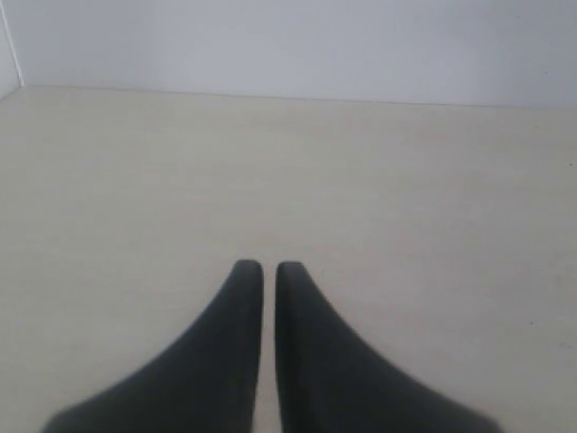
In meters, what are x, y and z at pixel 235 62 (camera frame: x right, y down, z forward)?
(-0.064, -0.187, 0.617)

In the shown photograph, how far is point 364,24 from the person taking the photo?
1.878 ft

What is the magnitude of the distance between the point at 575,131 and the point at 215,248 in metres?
0.424

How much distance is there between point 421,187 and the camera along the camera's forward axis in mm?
486

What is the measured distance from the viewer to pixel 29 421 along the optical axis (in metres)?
0.296

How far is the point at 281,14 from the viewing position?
0.574 meters

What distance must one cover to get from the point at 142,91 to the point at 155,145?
14.8 cm

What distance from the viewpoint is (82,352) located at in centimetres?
33.3

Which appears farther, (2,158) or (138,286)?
(2,158)

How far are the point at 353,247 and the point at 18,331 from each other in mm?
245

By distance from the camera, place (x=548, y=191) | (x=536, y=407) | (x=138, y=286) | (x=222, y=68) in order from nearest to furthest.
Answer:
(x=536, y=407), (x=138, y=286), (x=548, y=191), (x=222, y=68)

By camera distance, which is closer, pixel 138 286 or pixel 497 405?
pixel 497 405

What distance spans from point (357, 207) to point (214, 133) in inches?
7.93

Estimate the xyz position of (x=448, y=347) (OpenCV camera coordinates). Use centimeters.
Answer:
(10.1, 8.2, 33.9)

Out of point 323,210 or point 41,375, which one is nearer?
point 41,375

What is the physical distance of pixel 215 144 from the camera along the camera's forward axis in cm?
55.2

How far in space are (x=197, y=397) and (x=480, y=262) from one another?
37.5 cm

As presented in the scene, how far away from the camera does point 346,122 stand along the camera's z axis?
23.40 inches

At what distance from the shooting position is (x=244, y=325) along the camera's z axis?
3.44 inches

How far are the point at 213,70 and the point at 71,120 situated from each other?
178 millimetres

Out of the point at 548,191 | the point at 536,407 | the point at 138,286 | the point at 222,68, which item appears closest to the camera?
the point at 536,407

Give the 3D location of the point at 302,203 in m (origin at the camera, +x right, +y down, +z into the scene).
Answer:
(0.012, -0.012, 0.463)

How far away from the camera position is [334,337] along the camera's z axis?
8.5 cm
